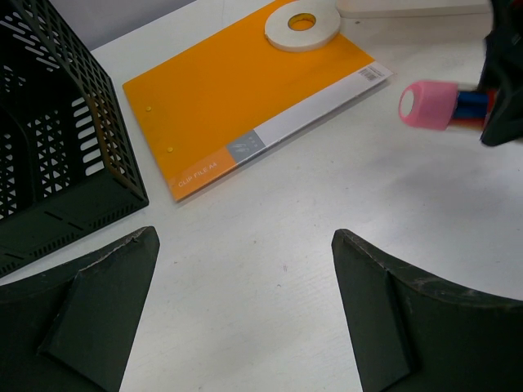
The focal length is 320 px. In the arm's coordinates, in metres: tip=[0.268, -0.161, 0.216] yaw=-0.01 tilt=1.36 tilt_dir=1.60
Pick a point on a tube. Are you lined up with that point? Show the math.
Tube: at (429, 104)
Spot straight below the gripper: (283, 304)
Error right in the picture ~ 0.142 m
Error up in the picture ~ 0.144 m
Picture right, in the arm's axes = (cos(yaw), sin(yaw)) = (cos(-0.01), sin(-0.01)) = (1.000, -0.010)
Picture up, in the arm's axes = (-sin(yaw), cos(yaw)) = (0.010, 1.000)
Move = error right * picture right + error up * picture up = 0.142 * (1.000, -0.010) + 0.144 * (0.010, 1.000) = (0.143, 0.143) m
New position = tip + move = (0.268, -0.161) + (0.143, 0.143) = (0.411, -0.018) m
Length of the move = sqrt(0.143**2 + 0.143**2) = 0.202 m
Lined up (within 0.02 m)? 0.202 >= 0.02, so no
